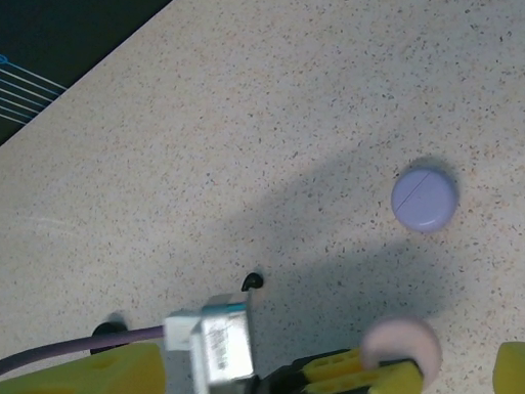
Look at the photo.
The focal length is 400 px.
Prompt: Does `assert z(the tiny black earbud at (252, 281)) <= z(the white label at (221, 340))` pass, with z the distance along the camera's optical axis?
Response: no

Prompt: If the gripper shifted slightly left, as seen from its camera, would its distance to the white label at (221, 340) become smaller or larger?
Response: smaller

